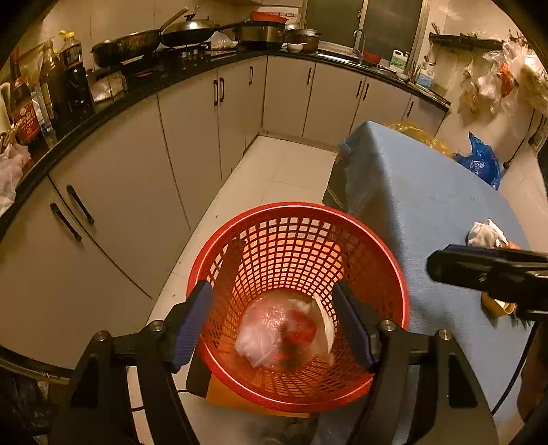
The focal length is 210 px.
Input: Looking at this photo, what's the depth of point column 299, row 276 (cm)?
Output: About 31.3 cm.
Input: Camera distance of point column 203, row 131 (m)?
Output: About 0.825 m.
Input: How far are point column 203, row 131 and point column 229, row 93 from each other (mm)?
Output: About 291 mm.
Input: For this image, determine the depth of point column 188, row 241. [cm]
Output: About 102.1 cm.
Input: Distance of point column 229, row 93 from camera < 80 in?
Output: Yes.
